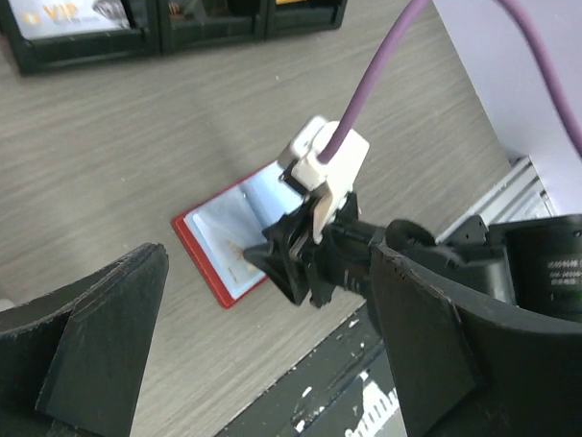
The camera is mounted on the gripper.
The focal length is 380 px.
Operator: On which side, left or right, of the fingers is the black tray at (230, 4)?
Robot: left
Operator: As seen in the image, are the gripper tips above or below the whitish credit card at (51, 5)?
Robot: below
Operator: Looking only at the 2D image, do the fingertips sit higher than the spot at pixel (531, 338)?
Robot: yes
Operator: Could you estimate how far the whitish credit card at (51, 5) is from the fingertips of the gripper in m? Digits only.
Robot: 0.329
